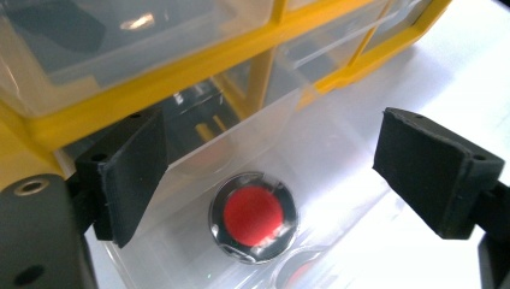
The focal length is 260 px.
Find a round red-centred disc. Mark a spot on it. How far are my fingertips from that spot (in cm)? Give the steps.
Where the fingertips would meet: at (266, 133), depth ≈ 10.8 cm
Round red-centred disc: at (254, 212), depth ≈ 17.6 cm
Forward = object depth − fingertip depth = 17.6 − 10.8 = 6.8 cm
Right of the fingertips ≈ -0.5 cm
Down from the fingertips ≈ 5.0 cm
Total distance = √(forward² + right² + down²) = √(6.8² + (-0.5)² + 5.0²) = 8.5 cm
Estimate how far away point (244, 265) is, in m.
0.192
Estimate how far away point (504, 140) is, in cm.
28.1
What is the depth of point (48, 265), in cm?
4.4
